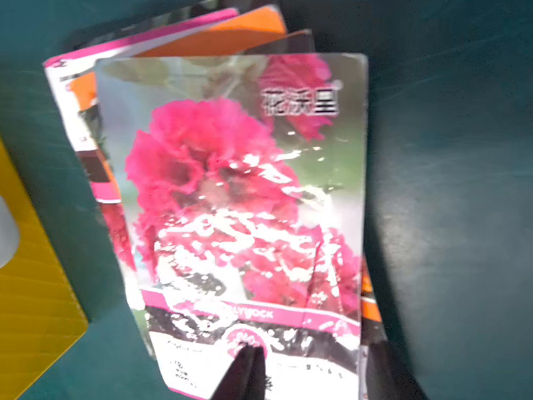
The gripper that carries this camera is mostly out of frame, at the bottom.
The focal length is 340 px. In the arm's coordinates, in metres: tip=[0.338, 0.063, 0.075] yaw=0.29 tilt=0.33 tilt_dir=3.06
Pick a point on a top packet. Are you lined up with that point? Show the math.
Top packet: pixel (243, 214)
Going straight down, the gripper lands at: (356, 272)
Gap right in the image ~ -0.048 m
Gap up in the image ~ 0.018 m
Image right, in the arm's axes = (cos(yaw), sin(yaw)) = (cos(0.29), sin(0.29)) = (0.958, 0.286)
Image up, in the arm's axes = (-sin(yaw), cos(yaw)) = (-0.286, 0.958)
Move = gap right * image right + gap up * image up = -0.048 * (0.958, 0.286) + 0.018 * (-0.286, 0.958) = (-0.051, 0.004) m
Target = tip + move = (0.338, 0.063) + (-0.051, 0.004) = (0.287, 0.067) m
Distance to move = sqrt((-0.051)**2 + 0.004**2) = 0.051 m
Lined up (within 0.02 m)? 0.051 >= 0.02, so no
